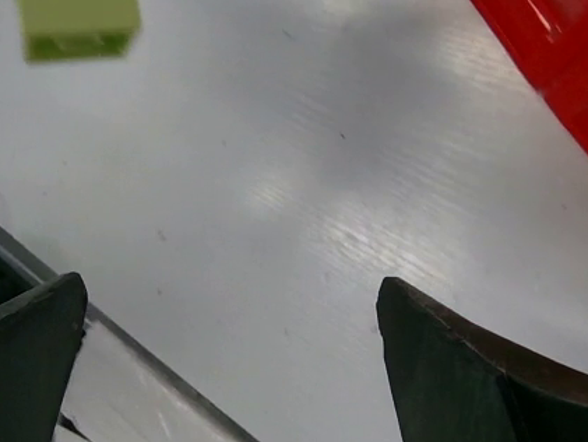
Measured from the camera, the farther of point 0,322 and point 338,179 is point 338,179.
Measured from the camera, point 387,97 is 300 mm away.
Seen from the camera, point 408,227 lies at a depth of 299 mm.
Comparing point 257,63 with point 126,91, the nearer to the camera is point 257,63.
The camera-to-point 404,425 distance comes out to 128 mm.
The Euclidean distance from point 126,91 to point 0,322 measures 320 mm.
